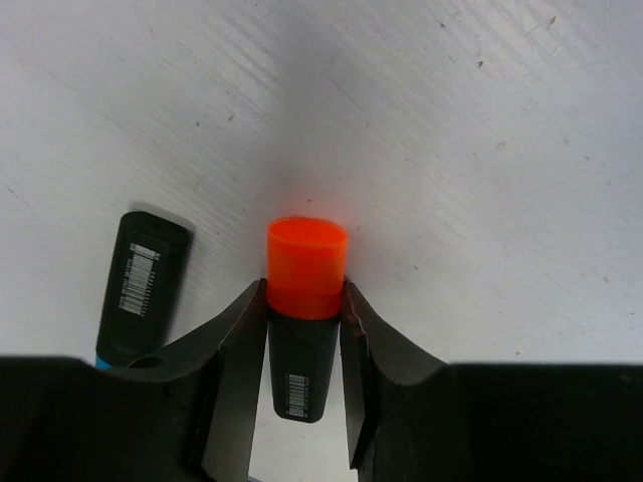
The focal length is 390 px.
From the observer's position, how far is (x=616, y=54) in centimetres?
9.6

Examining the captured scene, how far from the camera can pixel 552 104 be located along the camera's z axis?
10.4cm

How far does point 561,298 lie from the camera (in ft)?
0.469

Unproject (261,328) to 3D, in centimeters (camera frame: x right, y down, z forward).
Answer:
(-1.5, 2.0, 9.7)

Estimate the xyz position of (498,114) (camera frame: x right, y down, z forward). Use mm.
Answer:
(48, -36, 107)

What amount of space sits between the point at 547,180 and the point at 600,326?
7.2 cm

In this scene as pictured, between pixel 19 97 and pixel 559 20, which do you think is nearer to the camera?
pixel 559 20

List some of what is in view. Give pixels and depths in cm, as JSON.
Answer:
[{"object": "orange cap", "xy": [307, 269], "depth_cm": 12.6}]

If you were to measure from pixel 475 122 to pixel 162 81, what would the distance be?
88 mm

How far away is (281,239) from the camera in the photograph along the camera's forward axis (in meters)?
0.123

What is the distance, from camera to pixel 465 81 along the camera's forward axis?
10.3cm

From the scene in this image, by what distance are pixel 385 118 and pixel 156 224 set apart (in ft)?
0.273

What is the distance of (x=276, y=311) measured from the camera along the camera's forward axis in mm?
111

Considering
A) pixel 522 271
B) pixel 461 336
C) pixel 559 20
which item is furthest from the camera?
pixel 461 336

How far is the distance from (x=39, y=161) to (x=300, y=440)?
0.184 metres

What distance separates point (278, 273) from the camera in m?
0.130

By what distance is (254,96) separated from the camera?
11.0 centimetres

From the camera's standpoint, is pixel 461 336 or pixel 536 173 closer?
pixel 536 173
